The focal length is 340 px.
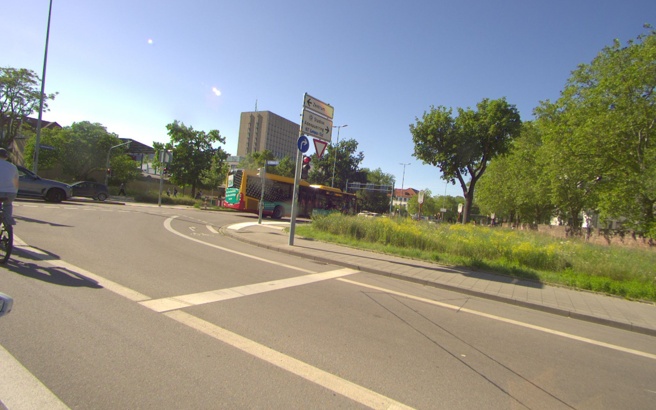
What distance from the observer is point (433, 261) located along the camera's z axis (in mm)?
11575

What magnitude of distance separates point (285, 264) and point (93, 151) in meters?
39.1

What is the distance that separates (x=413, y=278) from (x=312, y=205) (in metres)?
20.2

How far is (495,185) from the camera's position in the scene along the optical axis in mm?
53309

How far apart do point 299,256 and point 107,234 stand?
19.2ft

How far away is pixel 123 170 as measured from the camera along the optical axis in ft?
143

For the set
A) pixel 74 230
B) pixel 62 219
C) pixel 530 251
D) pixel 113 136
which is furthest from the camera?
pixel 113 136

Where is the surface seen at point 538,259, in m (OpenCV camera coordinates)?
(7.16, 1.48, 11.54)

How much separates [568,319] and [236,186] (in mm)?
20054

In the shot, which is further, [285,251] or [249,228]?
[249,228]

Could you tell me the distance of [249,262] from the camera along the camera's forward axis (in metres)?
8.73

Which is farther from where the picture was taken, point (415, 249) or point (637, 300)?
point (415, 249)

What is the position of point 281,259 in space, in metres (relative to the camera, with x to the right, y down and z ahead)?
(-1.41, 1.27, 9.80)

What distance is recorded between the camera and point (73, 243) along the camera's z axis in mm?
8194

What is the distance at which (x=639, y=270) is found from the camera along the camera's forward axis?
10397mm

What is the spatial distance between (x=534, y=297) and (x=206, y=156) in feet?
177

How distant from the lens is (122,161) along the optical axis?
4389 cm

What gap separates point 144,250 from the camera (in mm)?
8502

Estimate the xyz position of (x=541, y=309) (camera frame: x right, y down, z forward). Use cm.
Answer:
(462, 200, 735)

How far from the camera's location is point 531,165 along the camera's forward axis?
39050 millimetres

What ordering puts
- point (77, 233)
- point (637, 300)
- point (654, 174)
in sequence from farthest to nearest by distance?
point (654, 174) > point (77, 233) > point (637, 300)

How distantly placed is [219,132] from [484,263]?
5152 centimetres
